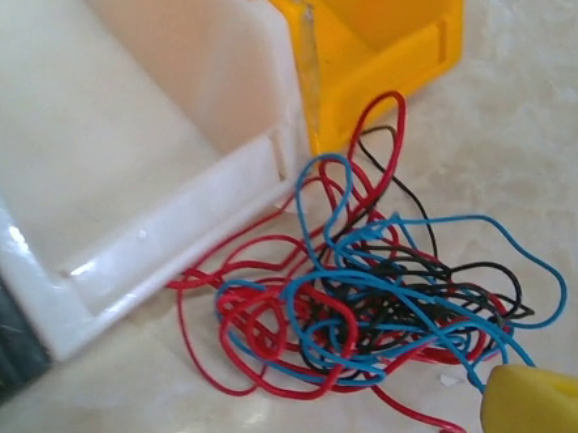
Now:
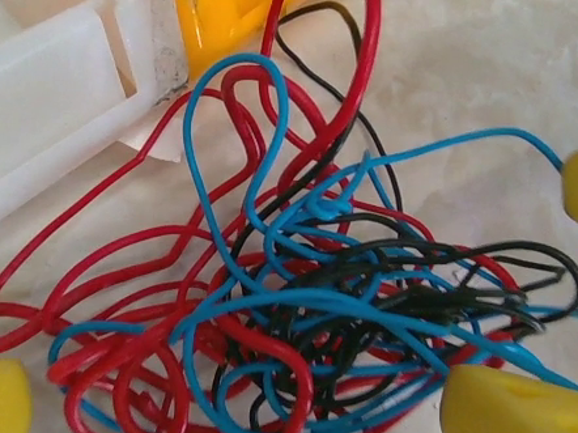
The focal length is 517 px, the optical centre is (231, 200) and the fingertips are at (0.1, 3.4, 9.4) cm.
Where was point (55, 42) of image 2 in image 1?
[248, 156]
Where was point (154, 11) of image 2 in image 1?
[297, 136]
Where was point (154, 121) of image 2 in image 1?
[291, 193]
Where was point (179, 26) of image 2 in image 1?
[309, 143]
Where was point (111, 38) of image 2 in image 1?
[276, 152]
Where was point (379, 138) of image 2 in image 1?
[426, 205]
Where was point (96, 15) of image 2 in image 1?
[269, 140]
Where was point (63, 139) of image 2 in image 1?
[249, 203]
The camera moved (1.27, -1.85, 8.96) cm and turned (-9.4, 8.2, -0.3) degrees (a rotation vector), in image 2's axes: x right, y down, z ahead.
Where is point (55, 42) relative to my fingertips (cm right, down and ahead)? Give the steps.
Match in image 1: (248, 156)
Lens distortion: small
With the camera's turn undone = (248, 156) rotated by (9.4, -8.2, 0.3) degrees = (173, 68)
Shift in x = 173 − 55 = 118 px
Pixels from centre = 173 − 231 = -58 px
Depth = (focal length × move right − pixels from centre × move ahead) / shift = (517 × 1.27 − (-58) × 8.96) / 118 = (656.59 − (-519.68)) / 118 = 1176.27 / 118 = 10.0 cm
Right of the camera = (x − centre x) × depth / focal length = (55 − 231) × 10.0 / 517 = -3.4 cm
Down from the camera = (y − centre y) × depth / focal length = (42 − 200) × 10.0 / 517 = -3.1 cm
From the fingertips = (right, down, depth) − fingertips = (-3.4, -3.1, 10.0) − (0.1, 3.4, 9.4) = (-3.5, -6.5, 0.6) cm
If I closed now, would that point be between the fingertips? no
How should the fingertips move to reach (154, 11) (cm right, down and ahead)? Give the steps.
Match in image 1: (297, 136)
Lens distortion: small
With the camera's turn undone = (297, 136) rotated by (9.4, -8.2, 0.3) degrees = (224, 48)
Shift in x = 224 − 154 = 70 px
Pixels from centre = 224 − 231 = -7 px
Depth = (focal length × move right − pixels from centre × move ahead) / shift = (517 × 1.27 − (-7) × 8.96) / 70 = (656.59 − (-62.72)) / 70 = 719.31 / 70 = 10.3 cm
Right of the camera = (x − centre x) × depth / focal length = (154 − 231) × 10.3 / 517 = -1.5 cm
Down from the camera = (y − centre y) × depth / focal length = (11 − 200) × 10.3 / 517 = -3.8 cm
From the fingertips = (right, down, depth) − fingertips = (-1.5, -3.8, 10.3) − (0.1, 3.4, 9.4) = (-1.6, -7.2, 0.9) cm
If I closed now, would that point be between the fingertips? no
